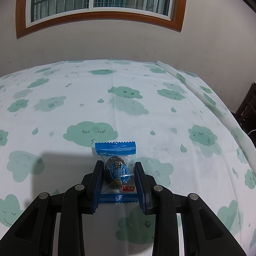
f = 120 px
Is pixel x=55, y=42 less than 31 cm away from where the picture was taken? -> No.
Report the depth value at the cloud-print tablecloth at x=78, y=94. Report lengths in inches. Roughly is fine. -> About 8 in.
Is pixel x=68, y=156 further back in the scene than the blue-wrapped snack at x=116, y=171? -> Yes.
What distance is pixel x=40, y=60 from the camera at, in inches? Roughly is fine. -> About 31 in.
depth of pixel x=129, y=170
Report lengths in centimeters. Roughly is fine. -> About 10 cm.
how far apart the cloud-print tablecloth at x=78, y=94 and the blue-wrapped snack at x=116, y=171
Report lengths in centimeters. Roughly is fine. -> About 17 cm.
